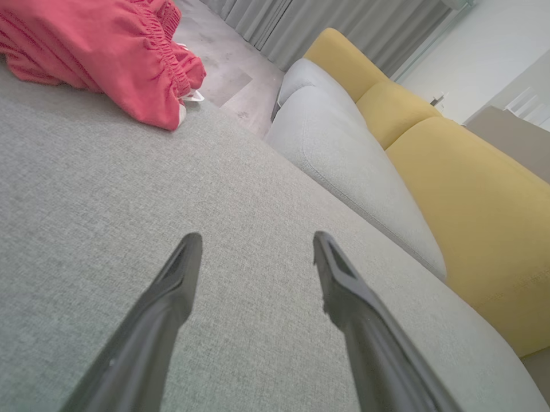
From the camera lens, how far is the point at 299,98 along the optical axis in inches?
50.31

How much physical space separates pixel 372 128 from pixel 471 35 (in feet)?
4.54

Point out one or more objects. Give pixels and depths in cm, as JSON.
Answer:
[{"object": "mustard-yellow backrest", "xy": [490, 218], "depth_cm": 85.3}]

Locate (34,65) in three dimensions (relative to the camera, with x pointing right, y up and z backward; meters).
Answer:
(-0.173, 0.102, -0.188)

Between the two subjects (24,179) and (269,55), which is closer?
(24,179)

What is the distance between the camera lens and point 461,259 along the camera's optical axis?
83.6 cm

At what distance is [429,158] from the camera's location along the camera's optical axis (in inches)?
50.75

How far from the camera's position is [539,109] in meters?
1.64

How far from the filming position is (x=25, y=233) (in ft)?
0.42

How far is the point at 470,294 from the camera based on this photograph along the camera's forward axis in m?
0.77

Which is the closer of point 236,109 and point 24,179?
point 24,179

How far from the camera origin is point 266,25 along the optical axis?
10.631 feet

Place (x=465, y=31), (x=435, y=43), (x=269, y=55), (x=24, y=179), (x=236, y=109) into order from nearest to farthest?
(x=24, y=179) → (x=236, y=109) → (x=465, y=31) → (x=435, y=43) → (x=269, y=55)

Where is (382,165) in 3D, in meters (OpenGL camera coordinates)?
(0.377, 0.143, -1.012)

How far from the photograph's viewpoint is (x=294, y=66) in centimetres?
237.6

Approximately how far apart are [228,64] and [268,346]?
2229mm

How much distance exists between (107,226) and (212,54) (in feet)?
7.09

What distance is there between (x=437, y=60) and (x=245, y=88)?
1.87 metres
